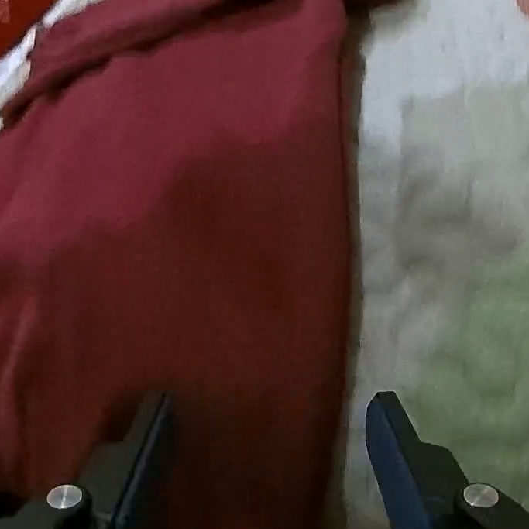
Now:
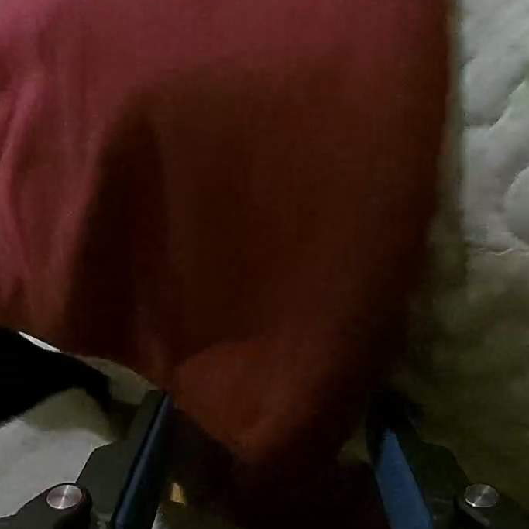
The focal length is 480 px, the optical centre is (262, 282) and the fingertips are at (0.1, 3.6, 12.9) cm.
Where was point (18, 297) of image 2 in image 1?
[19, 475]
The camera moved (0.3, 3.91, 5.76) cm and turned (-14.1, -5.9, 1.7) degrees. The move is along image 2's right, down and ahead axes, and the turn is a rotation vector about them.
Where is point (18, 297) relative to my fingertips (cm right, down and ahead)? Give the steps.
Same point in image 1: (19, 475)
Lens distortion: too large to triangulate
Estimated depth ≈ 16.5 cm
Right of the camera ≈ -9.3 cm
Down from the camera ≈ 0.5 cm
From the fingertips = (right, down, depth) - fingertips = (-9.3, 0.5, 16.5) - (0.1, 3.6, 12.9) = (-9.4, -3.1, 3.6) cm
Between the fingers? no
